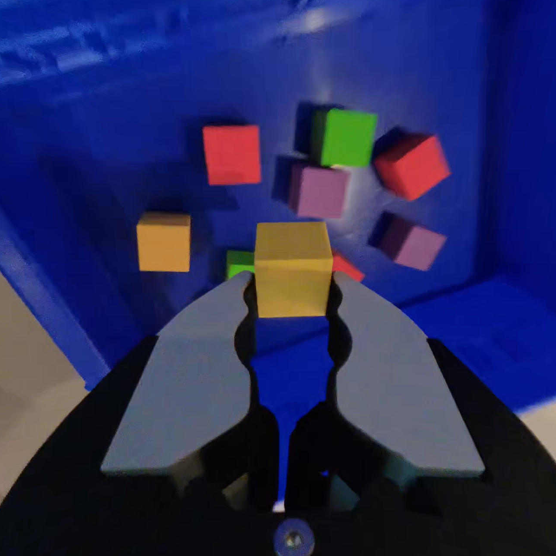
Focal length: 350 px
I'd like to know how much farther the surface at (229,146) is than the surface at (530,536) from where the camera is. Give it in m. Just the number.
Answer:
0.121
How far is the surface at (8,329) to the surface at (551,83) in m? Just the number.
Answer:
0.335
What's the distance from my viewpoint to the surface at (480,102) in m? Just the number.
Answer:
0.210
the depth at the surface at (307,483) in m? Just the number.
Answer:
0.158
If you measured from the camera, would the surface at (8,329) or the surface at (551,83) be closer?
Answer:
surface at (551,83)
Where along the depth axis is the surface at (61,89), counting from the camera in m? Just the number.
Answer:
0.163
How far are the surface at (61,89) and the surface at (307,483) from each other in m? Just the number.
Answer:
0.209
